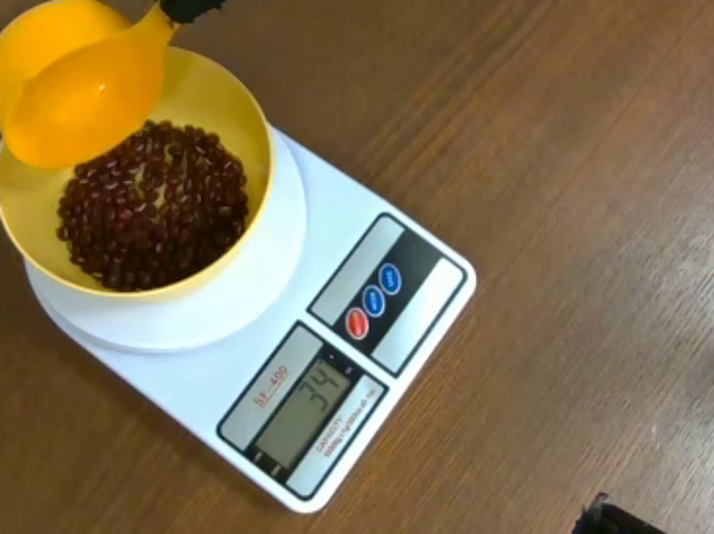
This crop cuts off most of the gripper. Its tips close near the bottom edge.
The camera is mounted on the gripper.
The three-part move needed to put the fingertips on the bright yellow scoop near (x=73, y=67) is 7.7 centimeters left, 5.0 centimeters up and 17.2 centimeters forward.
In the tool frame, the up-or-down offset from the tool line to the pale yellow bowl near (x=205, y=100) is 2.9 centimeters up.
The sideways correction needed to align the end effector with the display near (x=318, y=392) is 1.5 centimeters right.
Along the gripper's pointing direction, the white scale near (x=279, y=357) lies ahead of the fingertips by 19.6 centimeters.
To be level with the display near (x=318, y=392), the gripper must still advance 18.8 centimeters.
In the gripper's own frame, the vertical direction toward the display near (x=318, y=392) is down.
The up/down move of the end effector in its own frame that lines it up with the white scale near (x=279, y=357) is 8.5 centimeters down.
